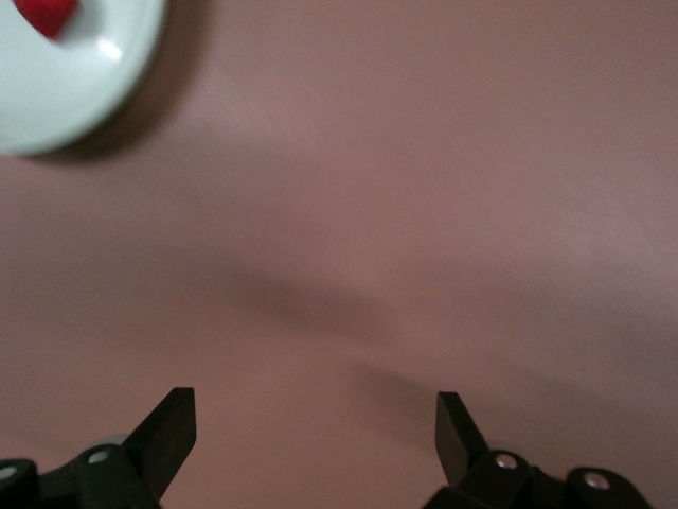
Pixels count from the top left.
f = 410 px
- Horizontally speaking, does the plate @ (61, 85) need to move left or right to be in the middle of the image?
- Right
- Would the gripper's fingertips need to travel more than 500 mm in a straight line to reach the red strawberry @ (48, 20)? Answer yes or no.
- No
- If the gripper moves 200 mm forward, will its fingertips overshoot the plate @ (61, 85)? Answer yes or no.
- Yes
